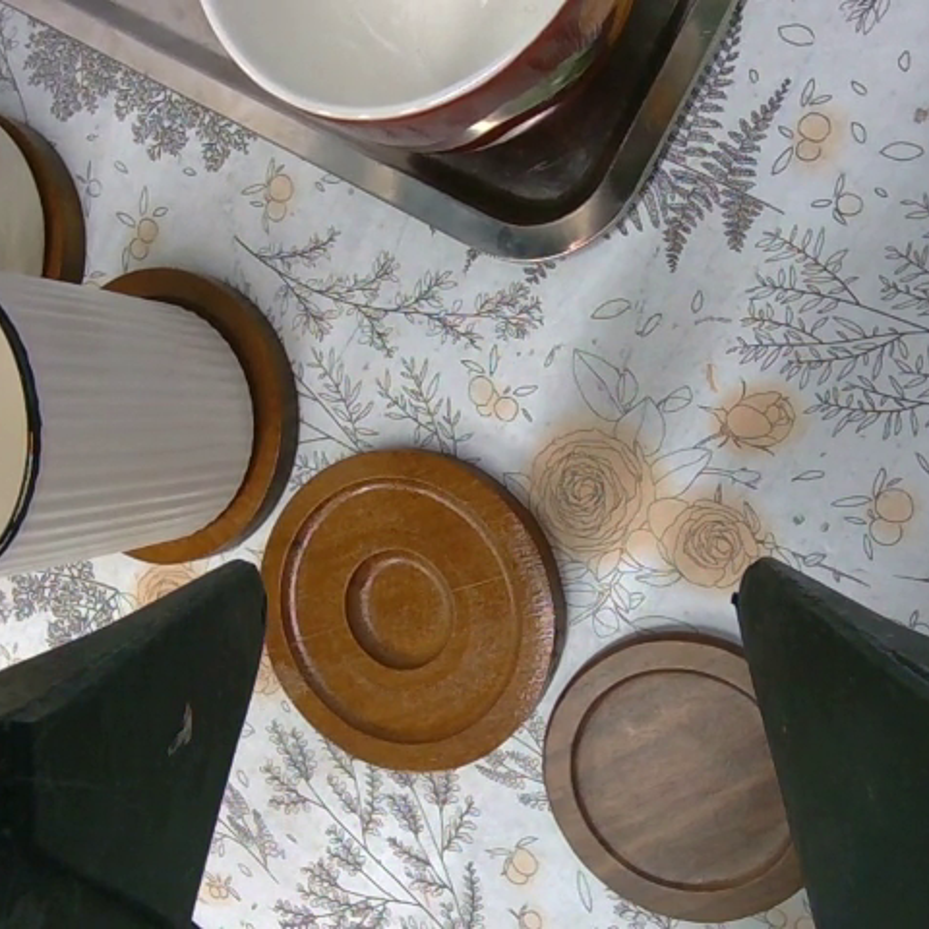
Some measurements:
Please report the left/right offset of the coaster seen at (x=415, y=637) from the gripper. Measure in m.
0.030 meters to the left or so.
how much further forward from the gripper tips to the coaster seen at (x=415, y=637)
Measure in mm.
Around 58 millimeters forward.
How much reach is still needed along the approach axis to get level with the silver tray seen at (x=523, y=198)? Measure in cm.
Roughly 15.3 centimeters.
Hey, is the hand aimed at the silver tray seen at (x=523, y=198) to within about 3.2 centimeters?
yes
